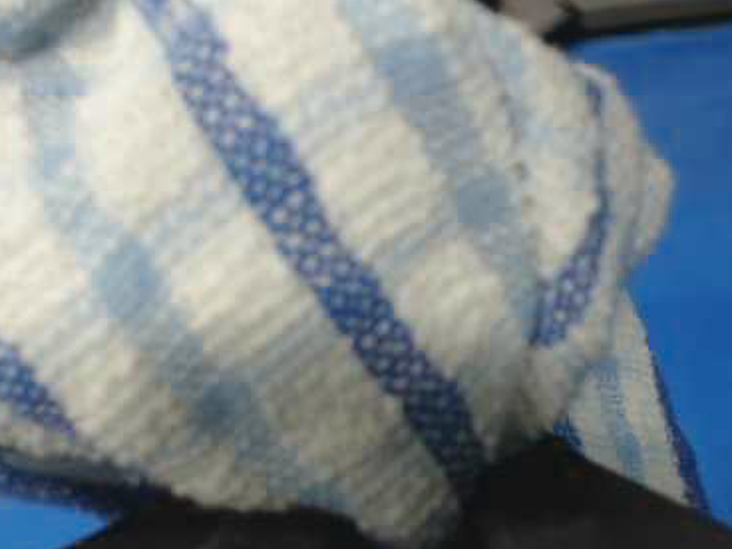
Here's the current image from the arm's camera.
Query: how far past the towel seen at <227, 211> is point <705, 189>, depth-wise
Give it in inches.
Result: Around 18.9 inches, I think.
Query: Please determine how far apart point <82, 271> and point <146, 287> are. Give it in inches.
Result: Looks like 0.2 inches.
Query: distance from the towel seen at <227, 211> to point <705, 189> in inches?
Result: It's about 20.0 inches.
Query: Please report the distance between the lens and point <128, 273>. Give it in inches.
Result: Point <128, 273> sits about 3.8 inches away.
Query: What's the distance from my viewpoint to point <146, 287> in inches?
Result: About 3.8 inches from the camera.
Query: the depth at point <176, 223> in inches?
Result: Its depth is about 3.8 inches.
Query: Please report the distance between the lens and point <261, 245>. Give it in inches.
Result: 3.8 inches.
